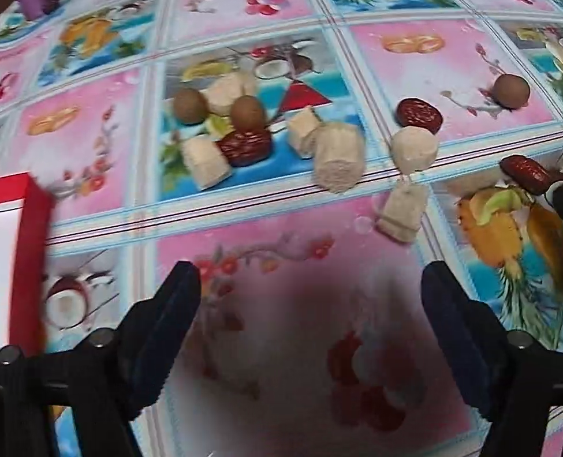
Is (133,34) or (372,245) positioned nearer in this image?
(372,245)

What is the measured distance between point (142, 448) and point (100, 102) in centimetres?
22.8

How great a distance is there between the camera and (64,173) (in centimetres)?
20.4

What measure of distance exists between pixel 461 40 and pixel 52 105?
0.342 metres

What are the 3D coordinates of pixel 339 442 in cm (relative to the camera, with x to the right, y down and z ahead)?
(2.2, 9.0, 12.7)

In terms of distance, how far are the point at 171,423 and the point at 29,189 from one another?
0.146 metres

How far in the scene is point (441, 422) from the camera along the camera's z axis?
12.4 cm

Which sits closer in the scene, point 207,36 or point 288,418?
point 288,418

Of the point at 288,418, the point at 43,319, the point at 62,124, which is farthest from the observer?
the point at 62,124

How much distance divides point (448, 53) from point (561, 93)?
10.0 centimetres

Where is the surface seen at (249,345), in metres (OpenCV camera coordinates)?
(-0.014, 0.051, 0.150)

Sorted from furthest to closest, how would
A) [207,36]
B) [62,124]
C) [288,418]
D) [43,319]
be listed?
1. [207,36]
2. [62,124]
3. [43,319]
4. [288,418]

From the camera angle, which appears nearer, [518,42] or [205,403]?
[205,403]

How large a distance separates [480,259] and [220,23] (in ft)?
0.862

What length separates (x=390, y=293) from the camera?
153mm

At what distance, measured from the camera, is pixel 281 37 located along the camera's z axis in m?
0.241

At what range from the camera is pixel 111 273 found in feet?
0.559

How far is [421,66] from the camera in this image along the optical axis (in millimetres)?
217

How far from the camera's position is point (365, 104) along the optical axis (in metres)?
0.205

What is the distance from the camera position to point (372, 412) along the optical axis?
13.1 cm

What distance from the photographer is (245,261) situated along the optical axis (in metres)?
0.168

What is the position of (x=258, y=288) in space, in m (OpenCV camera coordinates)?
(-0.010, 0.028, 0.161)

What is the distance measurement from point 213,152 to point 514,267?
0.162 metres
